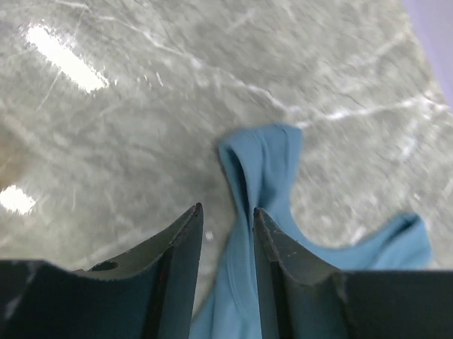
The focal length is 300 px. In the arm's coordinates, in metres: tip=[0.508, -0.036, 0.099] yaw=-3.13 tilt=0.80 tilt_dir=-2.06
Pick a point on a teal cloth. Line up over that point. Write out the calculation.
Teal cloth: at (259, 157)
Going straight down, the gripper lands at: (183, 181)
Gap right in the picture ≈ 0.057 m
Gap up in the picture ≈ 0.017 m
Picture right, in the arm's axes = (cos(yaw), sin(yaw)) = (cos(-3.13), sin(-3.13)) = (-1.000, -0.012)
Picture up, in the arm's axes = (-sin(yaw), cos(yaw)) = (0.012, -1.000)
Move = gap right × picture right + gap up × picture up = 0.057 × (-1.000, -0.012) + 0.017 × (0.012, -1.000) = (-0.057, -0.018) m
Goal = tip + move = (0.508, -0.036) + (-0.057, -0.018) = (0.451, -0.054) m
Distance to move = √((-0.057)² + (-0.018)²) = 0.060 m
Lined up to begin with (within 0.02 m)? 0.060 ≥ 0.02, so no
